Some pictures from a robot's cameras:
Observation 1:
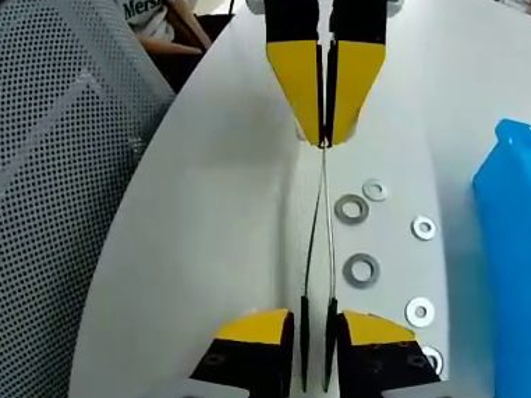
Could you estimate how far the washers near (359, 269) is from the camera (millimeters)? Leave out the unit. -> 142
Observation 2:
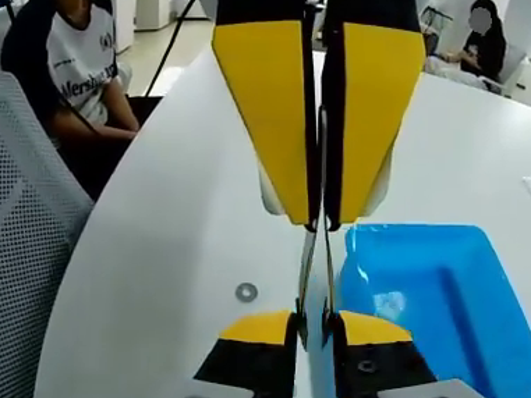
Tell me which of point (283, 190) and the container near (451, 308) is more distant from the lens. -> container near (451, 308)
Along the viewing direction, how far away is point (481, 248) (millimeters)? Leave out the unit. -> 184
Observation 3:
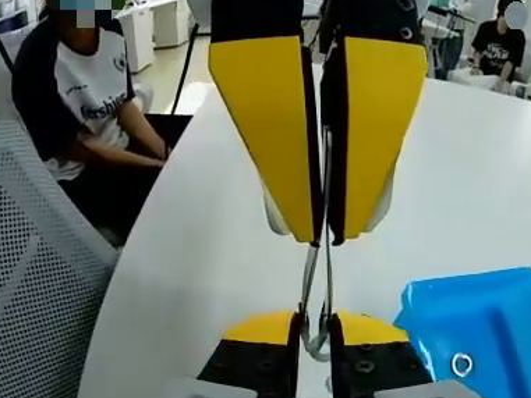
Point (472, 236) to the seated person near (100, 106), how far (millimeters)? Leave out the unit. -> 789
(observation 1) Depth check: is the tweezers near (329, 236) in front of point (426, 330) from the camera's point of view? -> no
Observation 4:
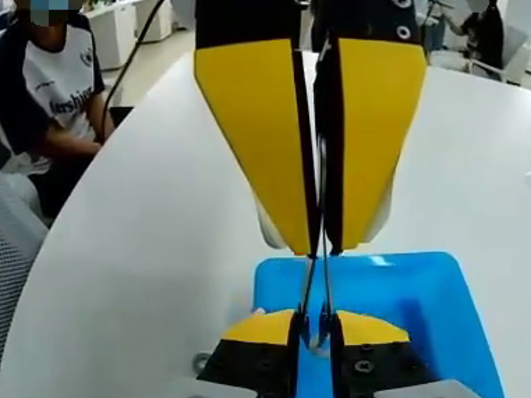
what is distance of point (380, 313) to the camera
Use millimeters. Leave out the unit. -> 180
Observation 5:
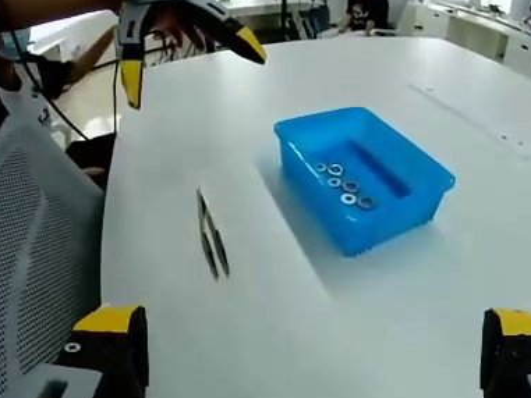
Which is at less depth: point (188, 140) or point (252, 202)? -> point (252, 202)
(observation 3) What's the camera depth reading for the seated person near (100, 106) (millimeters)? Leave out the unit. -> 637
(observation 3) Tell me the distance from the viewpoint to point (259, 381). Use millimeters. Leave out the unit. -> 65
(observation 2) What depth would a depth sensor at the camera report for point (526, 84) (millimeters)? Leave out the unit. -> 2066
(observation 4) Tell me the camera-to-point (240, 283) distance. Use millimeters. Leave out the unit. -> 208
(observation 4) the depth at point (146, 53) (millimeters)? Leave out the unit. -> 3150
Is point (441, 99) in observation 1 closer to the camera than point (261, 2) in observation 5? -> yes
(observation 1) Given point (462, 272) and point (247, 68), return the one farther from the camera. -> point (247, 68)
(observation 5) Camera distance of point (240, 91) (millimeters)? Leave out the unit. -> 539
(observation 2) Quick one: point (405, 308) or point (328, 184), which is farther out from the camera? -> point (405, 308)
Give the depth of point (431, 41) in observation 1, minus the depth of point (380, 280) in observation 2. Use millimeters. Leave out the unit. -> 56
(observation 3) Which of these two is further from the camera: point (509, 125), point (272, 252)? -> point (509, 125)
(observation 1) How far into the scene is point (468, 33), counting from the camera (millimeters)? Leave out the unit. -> 292
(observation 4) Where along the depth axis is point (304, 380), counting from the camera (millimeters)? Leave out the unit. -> 152
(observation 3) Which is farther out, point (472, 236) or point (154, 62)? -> point (154, 62)
